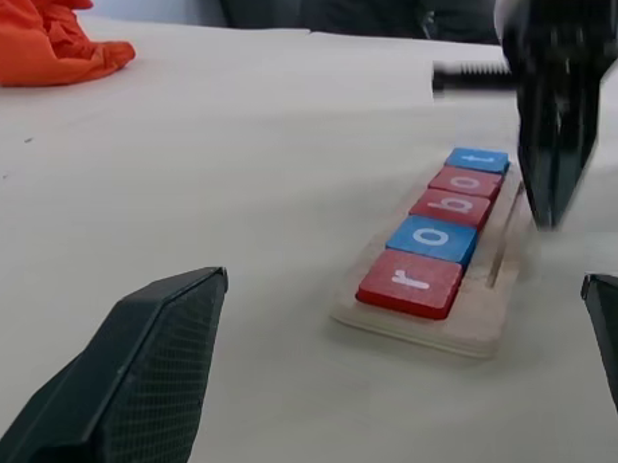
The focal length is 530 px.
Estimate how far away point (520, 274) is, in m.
0.22
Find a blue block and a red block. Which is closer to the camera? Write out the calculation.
Blue block: pixel (425, 236), depth ~ 21.3 cm
Red block: pixel (410, 283), depth ~ 18.7 cm
Depths: 18.7 < 21.3
Closer to the camera: red block
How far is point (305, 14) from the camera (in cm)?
88.5
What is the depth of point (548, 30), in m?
0.19
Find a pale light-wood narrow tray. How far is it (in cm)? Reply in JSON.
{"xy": [469, 333], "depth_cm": 17.5}
